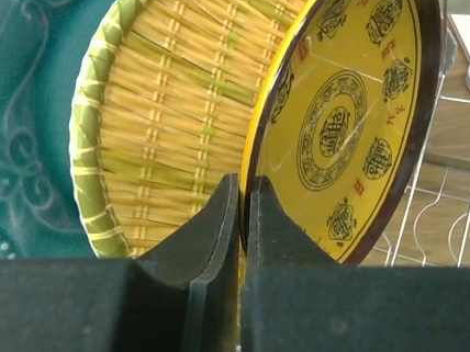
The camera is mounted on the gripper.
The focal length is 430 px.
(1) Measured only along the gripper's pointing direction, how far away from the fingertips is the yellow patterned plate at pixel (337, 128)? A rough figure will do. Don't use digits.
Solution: five centimetres
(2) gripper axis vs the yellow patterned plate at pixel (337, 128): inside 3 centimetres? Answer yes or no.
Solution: no
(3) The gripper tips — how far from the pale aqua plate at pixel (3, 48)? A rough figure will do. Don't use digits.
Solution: ten centimetres
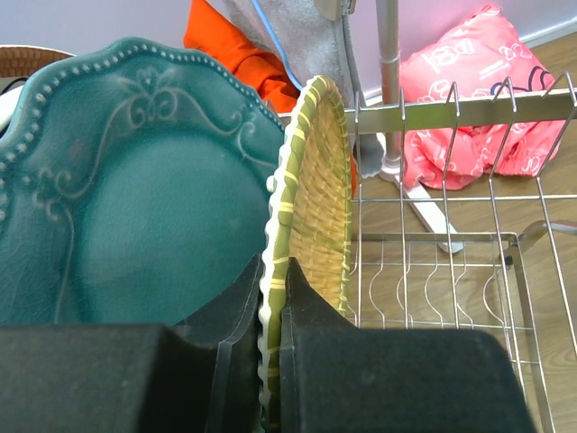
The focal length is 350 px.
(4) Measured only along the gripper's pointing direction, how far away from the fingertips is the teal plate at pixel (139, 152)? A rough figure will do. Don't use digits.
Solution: four centimetres
